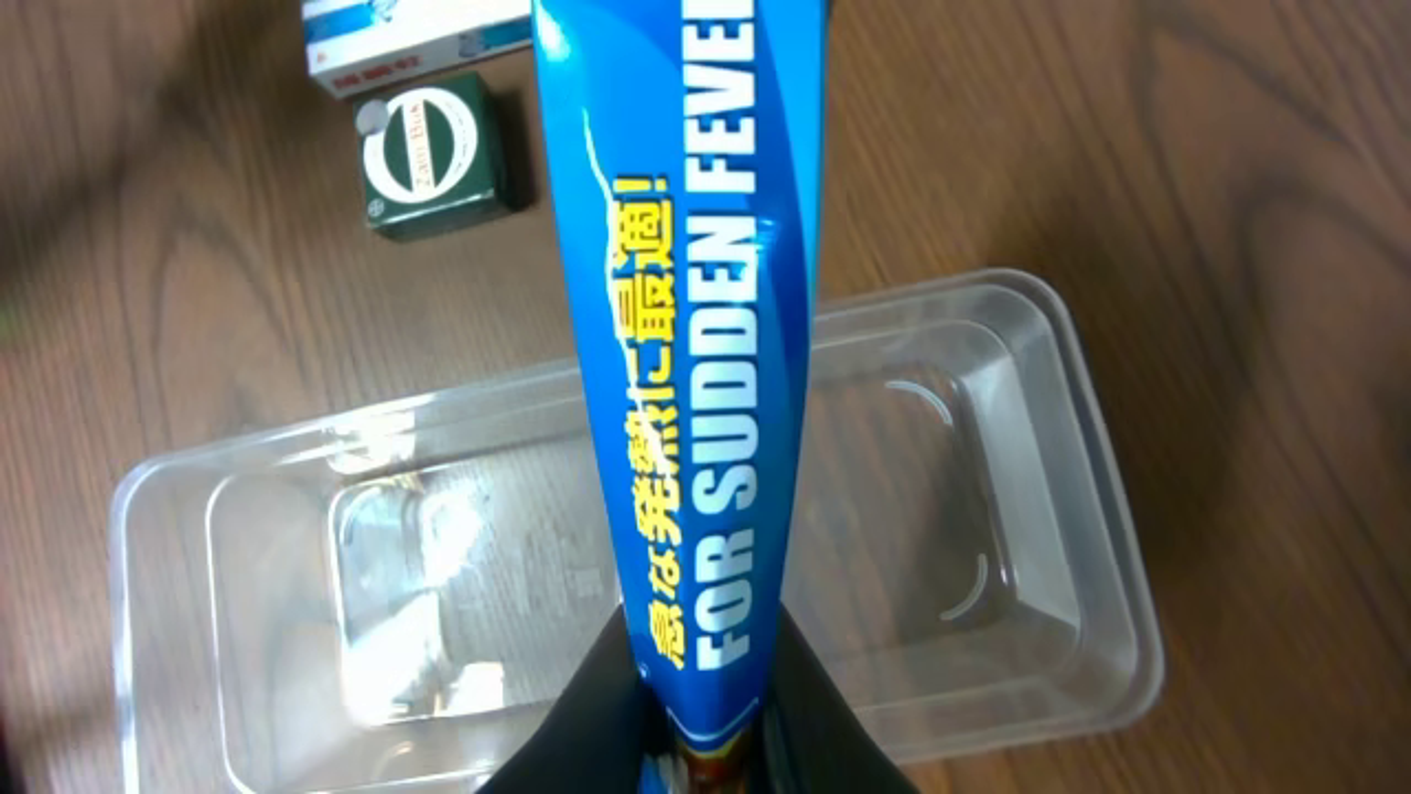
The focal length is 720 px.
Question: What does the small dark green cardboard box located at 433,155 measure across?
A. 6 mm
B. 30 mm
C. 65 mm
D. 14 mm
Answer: C. 65 mm

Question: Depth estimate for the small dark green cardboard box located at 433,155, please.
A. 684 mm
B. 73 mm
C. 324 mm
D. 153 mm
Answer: C. 324 mm

